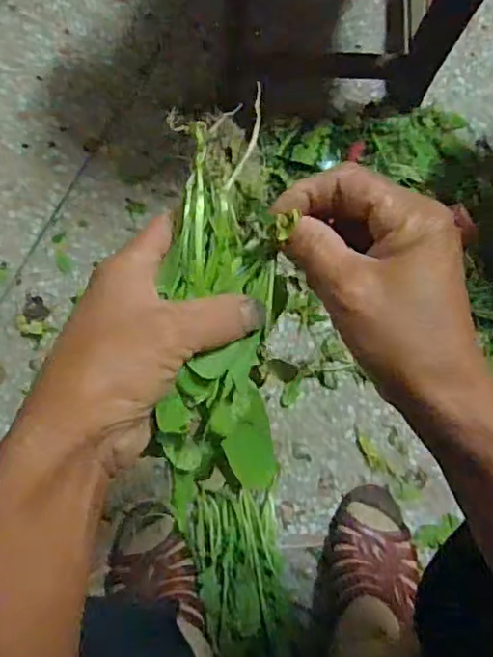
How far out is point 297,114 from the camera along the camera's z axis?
2.479 feet

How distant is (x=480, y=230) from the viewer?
0.71 meters

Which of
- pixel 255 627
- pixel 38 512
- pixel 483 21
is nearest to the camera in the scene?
pixel 38 512

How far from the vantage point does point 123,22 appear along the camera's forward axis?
784 millimetres

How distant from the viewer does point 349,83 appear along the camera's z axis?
789mm

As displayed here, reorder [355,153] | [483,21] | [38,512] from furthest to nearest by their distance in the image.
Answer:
[483,21]
[355,153]
[38,512]

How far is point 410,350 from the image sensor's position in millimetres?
248

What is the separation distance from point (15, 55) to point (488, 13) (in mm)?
650

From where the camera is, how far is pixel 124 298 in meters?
0.24

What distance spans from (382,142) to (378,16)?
210mm

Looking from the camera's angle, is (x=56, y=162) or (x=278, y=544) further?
(x=56, y=162)

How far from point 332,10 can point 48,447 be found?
2.391ft

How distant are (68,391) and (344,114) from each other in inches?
25.15

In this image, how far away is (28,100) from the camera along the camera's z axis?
0.76m

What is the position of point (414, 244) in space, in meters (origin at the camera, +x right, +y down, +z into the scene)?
(0.069, -0.035, 0.249)

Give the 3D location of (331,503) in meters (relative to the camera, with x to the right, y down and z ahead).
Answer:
(0.092, 0.190, 0.673)

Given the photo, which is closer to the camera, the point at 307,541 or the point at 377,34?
the point at 307,541

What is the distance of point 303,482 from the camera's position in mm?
678

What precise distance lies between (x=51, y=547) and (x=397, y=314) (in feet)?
0.54

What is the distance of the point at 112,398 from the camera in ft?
0.77

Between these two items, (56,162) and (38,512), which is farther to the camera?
(56,162)

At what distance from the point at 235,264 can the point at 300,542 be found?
0.47 m

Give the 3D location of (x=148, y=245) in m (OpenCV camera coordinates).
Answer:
(-0.045, -0.038, 0.272)
